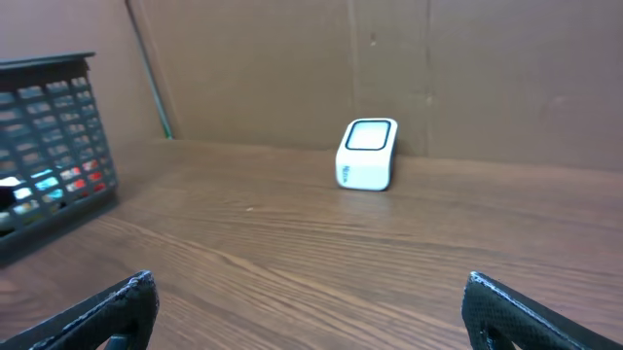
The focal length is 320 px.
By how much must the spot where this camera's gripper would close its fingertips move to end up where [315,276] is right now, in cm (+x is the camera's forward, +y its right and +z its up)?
(27.3, 0.9, -8.5)

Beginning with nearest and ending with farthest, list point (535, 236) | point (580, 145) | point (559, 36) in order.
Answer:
point (535, 236)
point (559, 36)
point (580, 145)

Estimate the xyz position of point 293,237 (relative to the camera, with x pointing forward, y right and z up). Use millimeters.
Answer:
(444, -21, -90)

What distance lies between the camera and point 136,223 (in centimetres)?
54.6

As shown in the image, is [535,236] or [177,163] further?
[177,163]

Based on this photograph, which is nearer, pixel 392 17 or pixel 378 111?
pixel 392 17

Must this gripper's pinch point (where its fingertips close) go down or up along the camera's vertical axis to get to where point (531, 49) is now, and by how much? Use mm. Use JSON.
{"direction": "up", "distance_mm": 223}

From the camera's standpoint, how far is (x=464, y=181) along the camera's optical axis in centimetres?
51.7

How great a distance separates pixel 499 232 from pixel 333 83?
1.400ft

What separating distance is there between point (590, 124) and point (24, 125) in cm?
84.7

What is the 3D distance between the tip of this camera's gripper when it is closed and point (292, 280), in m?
0.288

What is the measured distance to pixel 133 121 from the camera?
104.8 centimetres

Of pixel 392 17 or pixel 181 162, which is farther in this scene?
pixel 181 162

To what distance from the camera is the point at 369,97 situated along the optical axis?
0.639 meters

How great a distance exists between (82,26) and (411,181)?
38.62 inches

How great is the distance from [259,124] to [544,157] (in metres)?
0.614

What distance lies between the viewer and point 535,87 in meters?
0.489

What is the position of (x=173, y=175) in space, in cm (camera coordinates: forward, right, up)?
(73.2, -31.4, -0.5)

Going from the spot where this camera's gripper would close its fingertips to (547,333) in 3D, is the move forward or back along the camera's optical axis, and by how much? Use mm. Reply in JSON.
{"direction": "back", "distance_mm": 33}

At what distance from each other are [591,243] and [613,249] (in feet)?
0.059

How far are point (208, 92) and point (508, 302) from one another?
905 mm

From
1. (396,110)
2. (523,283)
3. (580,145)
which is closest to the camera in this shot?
(523,283)

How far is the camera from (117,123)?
1.008m

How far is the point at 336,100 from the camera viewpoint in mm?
681

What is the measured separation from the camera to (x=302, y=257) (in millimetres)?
402

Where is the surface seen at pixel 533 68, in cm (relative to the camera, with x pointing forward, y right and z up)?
(48.0, 34.6, 16.1)

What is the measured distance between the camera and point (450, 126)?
58.0 cm
